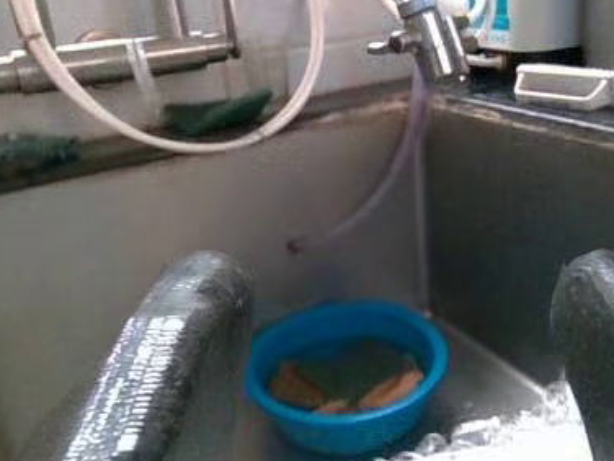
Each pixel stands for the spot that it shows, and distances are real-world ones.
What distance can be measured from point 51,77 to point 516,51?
0.353 meters

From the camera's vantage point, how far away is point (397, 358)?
0.539 meters

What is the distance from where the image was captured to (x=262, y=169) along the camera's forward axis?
52.8 centimetres

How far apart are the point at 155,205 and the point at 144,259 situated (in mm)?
43

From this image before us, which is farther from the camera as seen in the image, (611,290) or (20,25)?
(20,25)

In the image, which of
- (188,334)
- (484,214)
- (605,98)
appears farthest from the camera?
(484,214)

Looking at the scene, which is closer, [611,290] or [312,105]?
[611,290]

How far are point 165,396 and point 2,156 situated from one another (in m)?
0.439

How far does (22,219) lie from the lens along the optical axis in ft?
1.520

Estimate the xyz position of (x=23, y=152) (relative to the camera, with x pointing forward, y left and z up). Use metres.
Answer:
(0.462, 0.193, 0.053)

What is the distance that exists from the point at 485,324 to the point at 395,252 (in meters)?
0.108

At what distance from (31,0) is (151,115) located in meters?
0.117

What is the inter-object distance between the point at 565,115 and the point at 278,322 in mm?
292

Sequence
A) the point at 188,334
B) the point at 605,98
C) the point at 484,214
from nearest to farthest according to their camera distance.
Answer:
1. the point at 188,334
2. the point at 605,98
3. the point at 484,214

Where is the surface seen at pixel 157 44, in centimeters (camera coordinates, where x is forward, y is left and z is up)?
(48.4, 10.8, 13.4)

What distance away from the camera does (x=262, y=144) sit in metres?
0.521

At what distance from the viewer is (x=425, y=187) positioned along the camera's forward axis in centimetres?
58.5

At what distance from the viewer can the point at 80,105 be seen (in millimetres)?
452

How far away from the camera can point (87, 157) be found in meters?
0.484

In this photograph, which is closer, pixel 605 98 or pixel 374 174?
pixel 605 98

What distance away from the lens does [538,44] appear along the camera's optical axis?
20.33 inches

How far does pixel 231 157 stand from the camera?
51.4cm

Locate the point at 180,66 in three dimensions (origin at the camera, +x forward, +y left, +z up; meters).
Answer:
(0.495, 0.094, 0.122)
